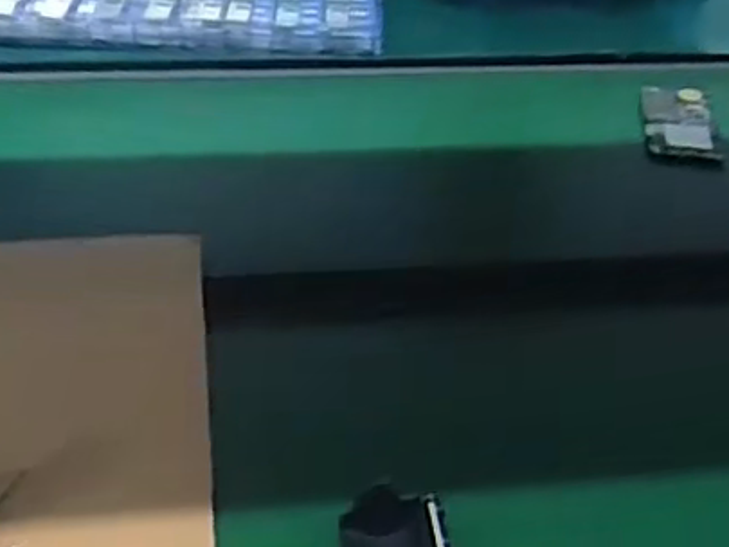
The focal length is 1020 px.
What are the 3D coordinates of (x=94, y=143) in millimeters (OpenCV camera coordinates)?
(-232, -112, 900)

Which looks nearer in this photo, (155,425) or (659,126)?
(155,425)

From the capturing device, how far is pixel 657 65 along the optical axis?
1032 millimetres

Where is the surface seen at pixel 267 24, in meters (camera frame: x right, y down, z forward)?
(-0.091, -0.235, 0.986)

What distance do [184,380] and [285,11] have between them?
50.2cm

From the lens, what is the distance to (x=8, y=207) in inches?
34.27

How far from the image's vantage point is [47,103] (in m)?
0.893

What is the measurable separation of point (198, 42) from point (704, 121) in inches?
18.44

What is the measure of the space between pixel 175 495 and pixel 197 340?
0.121 metres

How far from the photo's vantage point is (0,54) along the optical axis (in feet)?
3.198

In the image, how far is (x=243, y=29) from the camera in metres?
0.978

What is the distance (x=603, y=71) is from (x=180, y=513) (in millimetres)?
657

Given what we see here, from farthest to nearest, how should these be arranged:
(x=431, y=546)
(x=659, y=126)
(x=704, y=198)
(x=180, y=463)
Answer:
(x=659, y=126), (x=704, y=198), (x=180, y=463), (x=431, y=546)

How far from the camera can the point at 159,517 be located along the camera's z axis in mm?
539

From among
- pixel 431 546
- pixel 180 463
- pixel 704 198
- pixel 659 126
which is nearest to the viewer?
pixel 431 546

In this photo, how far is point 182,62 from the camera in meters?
0.950

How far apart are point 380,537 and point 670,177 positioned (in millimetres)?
470

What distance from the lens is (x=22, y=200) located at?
87.2 cm

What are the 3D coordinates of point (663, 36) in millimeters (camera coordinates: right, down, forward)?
(389, -307, 1323)

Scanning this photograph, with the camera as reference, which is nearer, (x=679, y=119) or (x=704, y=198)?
(x=704, y=198)

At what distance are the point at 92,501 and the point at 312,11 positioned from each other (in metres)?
0.603

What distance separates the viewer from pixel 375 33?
98.0cm

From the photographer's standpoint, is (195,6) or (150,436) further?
(195,6)
